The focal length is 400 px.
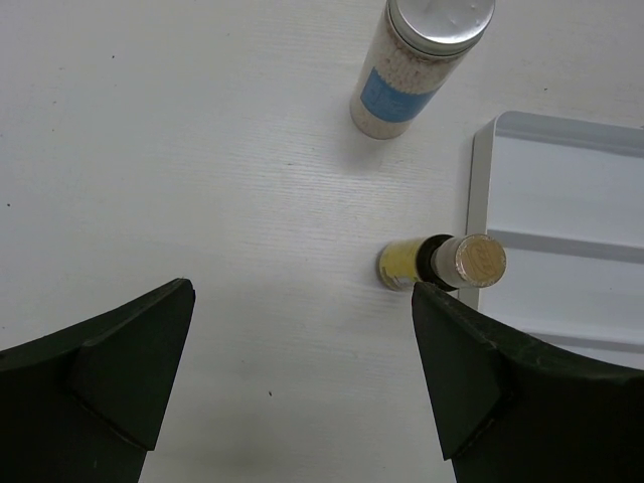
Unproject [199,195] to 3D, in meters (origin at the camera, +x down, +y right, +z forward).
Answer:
(-0.043, -0.100, 0.345)

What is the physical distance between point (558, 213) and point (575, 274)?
56mm

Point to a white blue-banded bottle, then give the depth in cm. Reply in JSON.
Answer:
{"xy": [408, 70], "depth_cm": 24.2}

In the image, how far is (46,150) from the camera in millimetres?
341

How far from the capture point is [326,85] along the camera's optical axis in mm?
359

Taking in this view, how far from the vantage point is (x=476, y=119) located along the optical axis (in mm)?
365

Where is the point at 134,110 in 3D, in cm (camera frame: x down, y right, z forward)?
(-12.0, -16.0, 34.7)

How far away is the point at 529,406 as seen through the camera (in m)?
0.07

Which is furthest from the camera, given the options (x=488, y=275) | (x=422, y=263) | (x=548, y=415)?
(x=422, y=263)

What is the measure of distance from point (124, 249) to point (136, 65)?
0.539ft

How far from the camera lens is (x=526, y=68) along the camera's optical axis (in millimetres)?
372

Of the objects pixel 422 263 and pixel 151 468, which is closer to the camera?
pixel 422 263

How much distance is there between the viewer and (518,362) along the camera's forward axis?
0.07 metres

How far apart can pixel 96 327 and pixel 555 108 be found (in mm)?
422

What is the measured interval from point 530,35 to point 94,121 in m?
0.41

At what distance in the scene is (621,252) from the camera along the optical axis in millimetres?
357

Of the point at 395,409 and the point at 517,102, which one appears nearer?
the point at 395,409

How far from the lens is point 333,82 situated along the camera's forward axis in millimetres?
360
